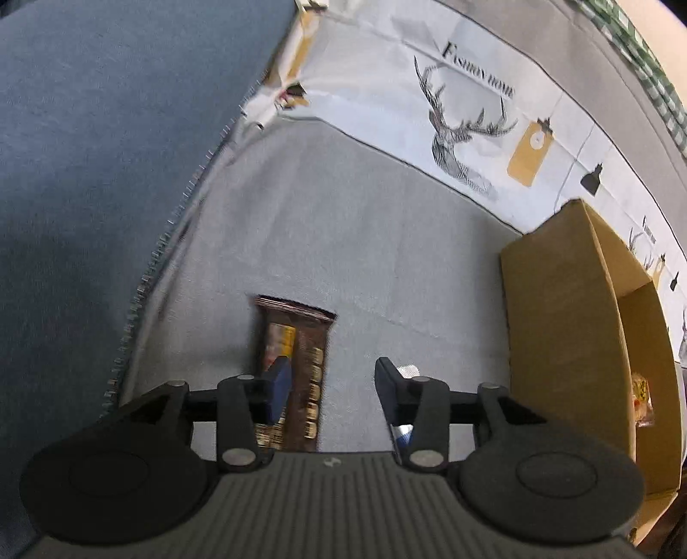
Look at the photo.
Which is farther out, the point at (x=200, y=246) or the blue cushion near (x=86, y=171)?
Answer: My answer is the point at (x=200, y=246).
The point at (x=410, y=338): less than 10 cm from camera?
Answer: No
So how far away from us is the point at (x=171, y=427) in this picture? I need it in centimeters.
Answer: 7 cm.
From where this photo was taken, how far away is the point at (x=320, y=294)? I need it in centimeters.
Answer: 24 cm or so.
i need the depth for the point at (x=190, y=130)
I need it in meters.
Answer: Depth: 0.15 m.
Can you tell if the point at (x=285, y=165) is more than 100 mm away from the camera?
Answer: Yes
